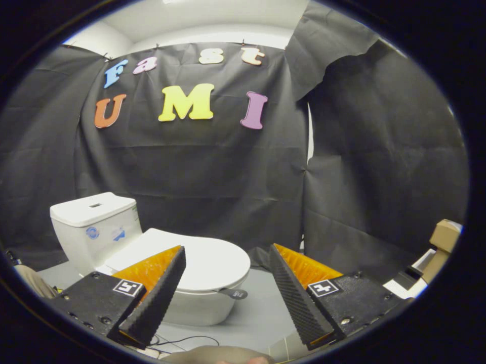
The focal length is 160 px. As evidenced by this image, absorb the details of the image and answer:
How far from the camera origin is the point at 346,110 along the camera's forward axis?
0.59 meters

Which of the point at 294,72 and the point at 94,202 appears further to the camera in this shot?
the point at 294,72

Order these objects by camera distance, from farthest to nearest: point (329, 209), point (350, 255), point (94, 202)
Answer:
point (329, 209)
point (350, 255)
point (94, 202)

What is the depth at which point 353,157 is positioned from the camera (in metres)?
0.61

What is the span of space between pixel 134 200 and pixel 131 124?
76.5 cm

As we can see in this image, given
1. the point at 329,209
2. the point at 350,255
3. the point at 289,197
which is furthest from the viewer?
the point at 289,197

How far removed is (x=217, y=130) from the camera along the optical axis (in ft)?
3.31

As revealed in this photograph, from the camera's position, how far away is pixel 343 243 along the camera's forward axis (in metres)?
0.62

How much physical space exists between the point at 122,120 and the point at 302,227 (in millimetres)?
1588

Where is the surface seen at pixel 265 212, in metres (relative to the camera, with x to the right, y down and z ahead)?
(0.157, 0.244, 1.100)

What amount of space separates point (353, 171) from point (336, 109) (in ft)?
1.22

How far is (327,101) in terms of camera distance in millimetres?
707

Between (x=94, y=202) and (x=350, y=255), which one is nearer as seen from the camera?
(x=94, y=202)

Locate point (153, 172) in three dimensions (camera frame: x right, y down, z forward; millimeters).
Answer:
(-607, -80, 994)

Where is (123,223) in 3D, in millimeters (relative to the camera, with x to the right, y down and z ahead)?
(-451, 181, 479)

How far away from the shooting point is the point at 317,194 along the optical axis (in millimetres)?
872

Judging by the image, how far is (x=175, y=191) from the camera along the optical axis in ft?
3.39

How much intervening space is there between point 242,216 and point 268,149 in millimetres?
564

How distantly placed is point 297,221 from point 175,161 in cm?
92.9

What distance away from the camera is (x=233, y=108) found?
1.00 metres

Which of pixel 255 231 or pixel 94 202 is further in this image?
pixel 255 231

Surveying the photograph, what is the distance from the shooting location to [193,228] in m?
1.09

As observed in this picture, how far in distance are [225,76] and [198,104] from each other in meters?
0.34
